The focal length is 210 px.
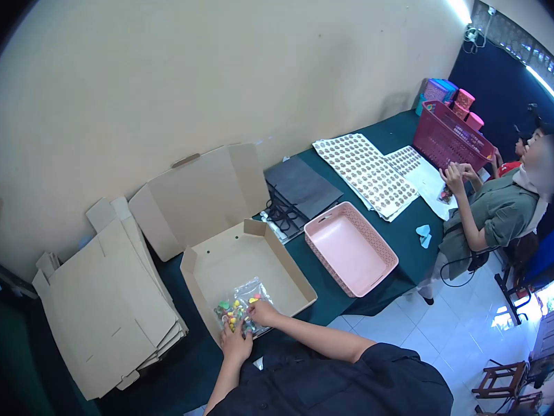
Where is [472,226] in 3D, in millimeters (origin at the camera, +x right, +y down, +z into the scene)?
(730, 66, 540)

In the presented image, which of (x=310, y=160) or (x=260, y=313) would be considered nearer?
(x=260, y=313)

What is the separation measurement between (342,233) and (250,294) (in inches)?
16.85

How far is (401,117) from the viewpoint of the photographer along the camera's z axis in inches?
55.95

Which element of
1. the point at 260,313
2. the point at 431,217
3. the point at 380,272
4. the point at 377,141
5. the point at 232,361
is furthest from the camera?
the point at 377,141

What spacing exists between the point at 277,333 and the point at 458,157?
4.413 ft

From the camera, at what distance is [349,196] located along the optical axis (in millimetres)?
871

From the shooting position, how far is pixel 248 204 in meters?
0.800

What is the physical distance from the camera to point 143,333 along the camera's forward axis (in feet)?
1.157

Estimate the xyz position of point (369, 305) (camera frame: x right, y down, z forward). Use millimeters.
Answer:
(361, 384, 714)

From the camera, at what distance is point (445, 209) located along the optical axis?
86.4cm

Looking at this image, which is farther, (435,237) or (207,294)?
(435,237)

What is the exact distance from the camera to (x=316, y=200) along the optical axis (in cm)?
83.0

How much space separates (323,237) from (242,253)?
0.318m

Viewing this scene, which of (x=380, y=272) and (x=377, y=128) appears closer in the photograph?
(x=380, y=272)

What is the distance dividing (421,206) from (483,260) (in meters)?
0.446

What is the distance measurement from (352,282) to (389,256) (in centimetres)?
17.3

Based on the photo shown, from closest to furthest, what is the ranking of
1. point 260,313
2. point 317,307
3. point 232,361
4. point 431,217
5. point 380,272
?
point 232,361, point 260,313, point 317,307, point 380,272, point 431,217

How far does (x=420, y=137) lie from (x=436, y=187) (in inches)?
14.67

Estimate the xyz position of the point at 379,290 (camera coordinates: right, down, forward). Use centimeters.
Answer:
(37.4, 30.7, 67.5)

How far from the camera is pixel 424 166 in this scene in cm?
108.7

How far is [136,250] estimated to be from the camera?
1.591ft

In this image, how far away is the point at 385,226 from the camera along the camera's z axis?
79.9 cm
